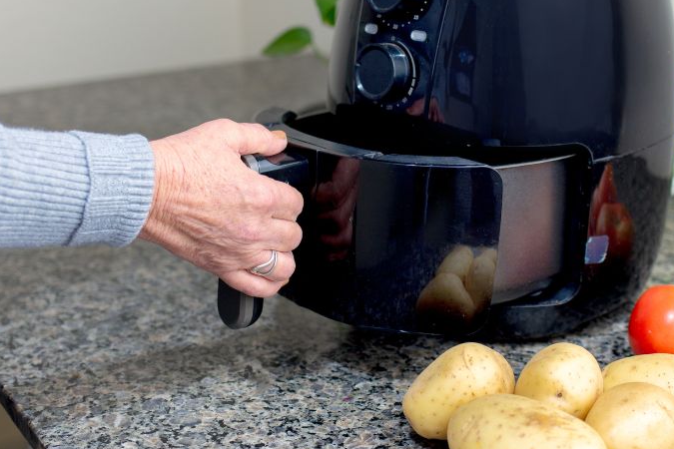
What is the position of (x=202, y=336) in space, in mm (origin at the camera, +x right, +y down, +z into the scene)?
(-113, 94, 880)

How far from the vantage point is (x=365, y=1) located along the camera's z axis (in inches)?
30.5

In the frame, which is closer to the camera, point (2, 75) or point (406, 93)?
point (406, 93)

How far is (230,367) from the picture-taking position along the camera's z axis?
820 mm

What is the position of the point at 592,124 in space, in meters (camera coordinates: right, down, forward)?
(0.19, -0.07, 0.75)

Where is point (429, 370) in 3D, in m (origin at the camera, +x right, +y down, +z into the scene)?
(0.06, 0.10, 0.70)

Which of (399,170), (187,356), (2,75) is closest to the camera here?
(399,170)

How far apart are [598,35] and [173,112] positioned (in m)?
0.89

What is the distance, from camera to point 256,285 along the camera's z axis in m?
0.72

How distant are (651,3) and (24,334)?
1.91 ft

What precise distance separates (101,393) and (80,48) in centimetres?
131

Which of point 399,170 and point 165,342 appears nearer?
point 399,170

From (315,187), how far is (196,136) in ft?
0.34

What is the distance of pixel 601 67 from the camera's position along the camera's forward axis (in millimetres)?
748

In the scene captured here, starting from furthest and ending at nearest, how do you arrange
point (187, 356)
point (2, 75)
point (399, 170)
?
point (2, 75) > point (187, 356) > point (399, 170)

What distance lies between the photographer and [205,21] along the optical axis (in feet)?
6.84

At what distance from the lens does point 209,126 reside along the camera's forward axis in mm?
684

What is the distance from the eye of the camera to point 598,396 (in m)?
0.67

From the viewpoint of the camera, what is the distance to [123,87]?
169cm

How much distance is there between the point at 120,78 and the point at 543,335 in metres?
1.13

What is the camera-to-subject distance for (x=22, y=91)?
5.40 feet

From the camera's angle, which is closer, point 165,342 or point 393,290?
point 393,290

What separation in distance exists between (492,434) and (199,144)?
0.86ft
